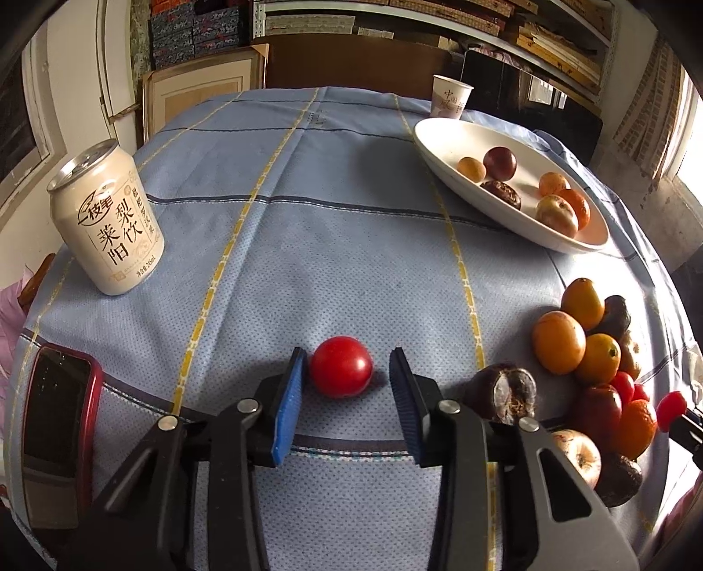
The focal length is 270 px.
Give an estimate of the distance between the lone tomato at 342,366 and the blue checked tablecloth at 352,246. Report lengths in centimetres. 9.2 centimetres.
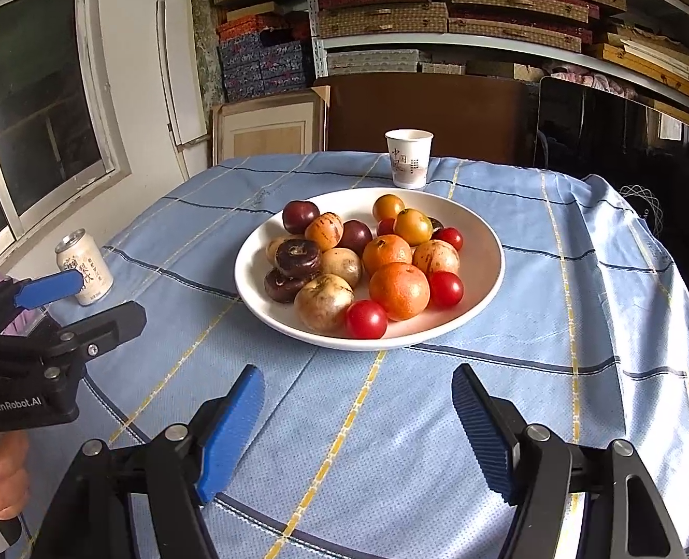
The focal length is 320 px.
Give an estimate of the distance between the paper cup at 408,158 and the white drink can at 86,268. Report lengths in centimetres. 47.8 centimetres.
